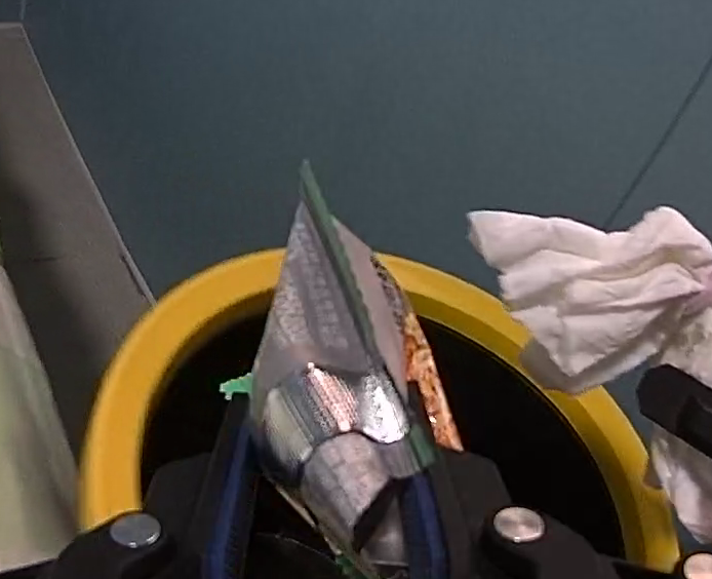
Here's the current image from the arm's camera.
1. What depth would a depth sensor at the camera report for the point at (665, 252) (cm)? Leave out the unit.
17.5
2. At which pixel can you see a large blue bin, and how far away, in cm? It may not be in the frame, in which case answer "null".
null
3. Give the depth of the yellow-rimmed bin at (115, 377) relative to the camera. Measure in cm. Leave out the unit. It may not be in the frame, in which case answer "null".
22.2
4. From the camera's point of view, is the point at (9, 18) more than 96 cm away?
Yes.
